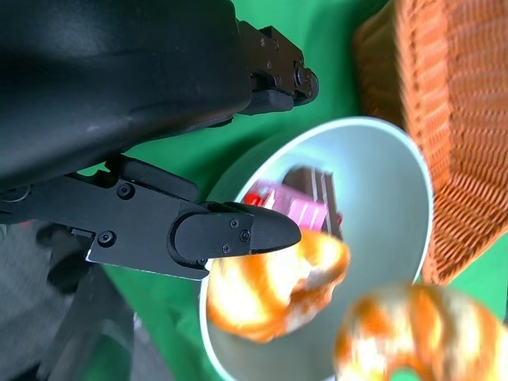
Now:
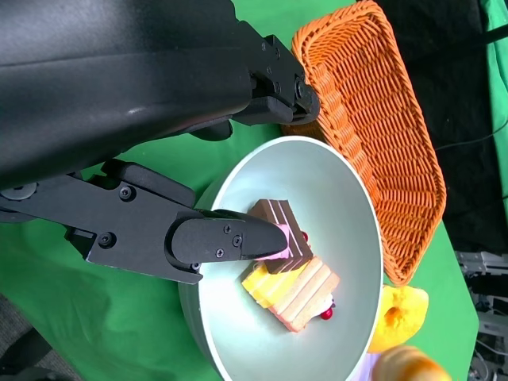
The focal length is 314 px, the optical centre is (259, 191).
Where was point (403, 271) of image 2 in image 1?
[441, 275]
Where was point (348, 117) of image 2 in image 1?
[446, 79]
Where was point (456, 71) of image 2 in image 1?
out of view
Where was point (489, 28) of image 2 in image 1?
out of view
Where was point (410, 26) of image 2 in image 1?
out of view
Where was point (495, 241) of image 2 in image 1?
out of view
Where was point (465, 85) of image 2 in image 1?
out of view
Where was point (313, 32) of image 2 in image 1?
out of view
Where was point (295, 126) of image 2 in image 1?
[372, 87]
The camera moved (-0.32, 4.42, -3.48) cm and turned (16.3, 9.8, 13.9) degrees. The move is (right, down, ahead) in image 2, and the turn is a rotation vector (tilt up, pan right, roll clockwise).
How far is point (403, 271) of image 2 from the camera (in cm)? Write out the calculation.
Same point in image 1: (441, 275)
Lens distortion: small
Without the rotation = (441, 275) rotated by (-16.3, -9.8, -13.9) degrees = (414, 325)
Shift in y = 325 - 271 = 54 px
Pixels from centre = 325 - 191 = 134 px
Depth = (focal length · move down - pixels from centre · move ahead) / shift = (314 · 4.42 - 134 · (-3.48)) / 54 = (1387.88 - (-466.32)) / 54 = 1854.2 / 54 = 34.3 cm
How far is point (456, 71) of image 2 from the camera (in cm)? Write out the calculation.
Same point in image 1: out of view, so can't triangulate
Depth ≈ 72.2 cm
